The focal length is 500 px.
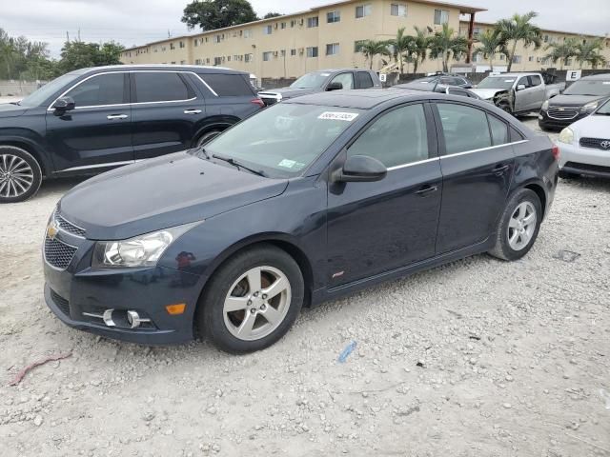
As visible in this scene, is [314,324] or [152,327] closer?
[152,327]

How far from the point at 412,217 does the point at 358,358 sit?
3.79 ft

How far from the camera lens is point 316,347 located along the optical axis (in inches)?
131

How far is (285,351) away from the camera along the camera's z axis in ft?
10.8

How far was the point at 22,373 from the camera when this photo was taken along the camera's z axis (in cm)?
299

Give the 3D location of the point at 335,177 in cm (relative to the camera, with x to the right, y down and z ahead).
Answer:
(21, -34, 331)

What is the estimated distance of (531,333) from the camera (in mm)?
3523

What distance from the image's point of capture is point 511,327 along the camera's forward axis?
360 cm

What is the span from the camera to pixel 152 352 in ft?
10.6

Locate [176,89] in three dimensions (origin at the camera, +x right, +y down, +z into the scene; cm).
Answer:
(-199, -215, 774)

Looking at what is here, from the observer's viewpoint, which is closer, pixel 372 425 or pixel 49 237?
pixel 372 425

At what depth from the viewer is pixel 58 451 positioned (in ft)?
7.98

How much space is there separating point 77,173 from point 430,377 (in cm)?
586

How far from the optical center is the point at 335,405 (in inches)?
110

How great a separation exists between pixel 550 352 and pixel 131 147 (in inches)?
241

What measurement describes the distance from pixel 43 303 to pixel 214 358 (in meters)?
1.61

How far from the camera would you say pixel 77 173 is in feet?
23.0

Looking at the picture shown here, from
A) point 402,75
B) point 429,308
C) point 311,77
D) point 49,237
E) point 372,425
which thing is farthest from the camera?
point 402,75

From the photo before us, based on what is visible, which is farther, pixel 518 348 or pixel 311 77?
pixel 311 77

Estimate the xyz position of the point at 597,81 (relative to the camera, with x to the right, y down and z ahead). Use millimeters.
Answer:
(8476, -4272, 14492)

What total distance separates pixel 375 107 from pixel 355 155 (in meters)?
0.54

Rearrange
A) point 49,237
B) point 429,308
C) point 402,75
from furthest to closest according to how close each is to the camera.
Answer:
point 402,75 → point 429,308 → point 49,237

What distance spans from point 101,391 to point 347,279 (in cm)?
171
